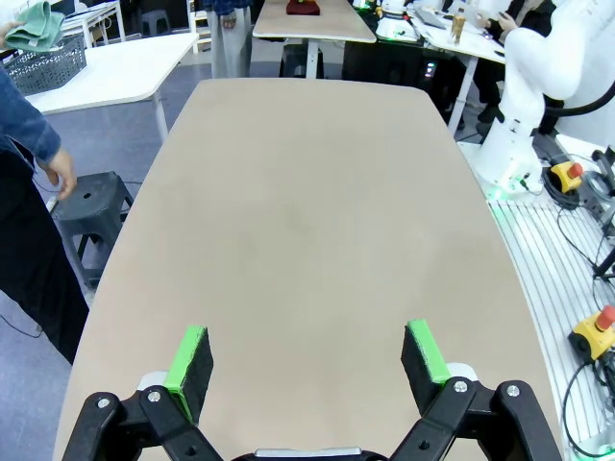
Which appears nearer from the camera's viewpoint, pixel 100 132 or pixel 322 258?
pixel 322 258

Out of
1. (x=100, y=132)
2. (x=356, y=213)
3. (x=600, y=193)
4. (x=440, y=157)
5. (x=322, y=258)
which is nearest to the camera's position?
(x=322, y=258)

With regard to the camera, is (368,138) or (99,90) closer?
(368,138)

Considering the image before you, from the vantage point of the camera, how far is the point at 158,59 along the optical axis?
999 millimetres

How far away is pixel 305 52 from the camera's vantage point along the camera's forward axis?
2.26 meters

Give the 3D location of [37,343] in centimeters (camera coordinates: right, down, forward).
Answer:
(-120.3, 47.8, 118.3)

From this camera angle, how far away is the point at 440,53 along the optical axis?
83.62 inches

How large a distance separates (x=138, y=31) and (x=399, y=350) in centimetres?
496.9

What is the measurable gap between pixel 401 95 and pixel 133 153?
190.9 centimetres

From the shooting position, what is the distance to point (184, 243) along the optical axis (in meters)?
0.47

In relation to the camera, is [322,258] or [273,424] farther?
[322,258]

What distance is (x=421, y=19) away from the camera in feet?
5.79

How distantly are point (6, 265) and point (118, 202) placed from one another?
77.7 centimetres

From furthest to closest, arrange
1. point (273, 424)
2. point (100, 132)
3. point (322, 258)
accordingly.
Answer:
point (100, 132)
point (322, 258)
point (273, 424)

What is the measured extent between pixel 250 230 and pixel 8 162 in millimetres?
495

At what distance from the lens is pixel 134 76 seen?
901 millimetres

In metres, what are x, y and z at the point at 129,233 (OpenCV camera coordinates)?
(-0.265, -0.005, 0.479)

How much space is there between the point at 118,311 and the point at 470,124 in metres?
2.69

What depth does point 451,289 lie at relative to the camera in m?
0.44

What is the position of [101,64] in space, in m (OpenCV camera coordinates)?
(-0.743, -0.625, 1.004)

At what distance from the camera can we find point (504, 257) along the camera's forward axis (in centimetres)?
47.9

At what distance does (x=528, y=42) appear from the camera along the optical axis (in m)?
0.56

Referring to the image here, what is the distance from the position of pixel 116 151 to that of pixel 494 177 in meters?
2.26
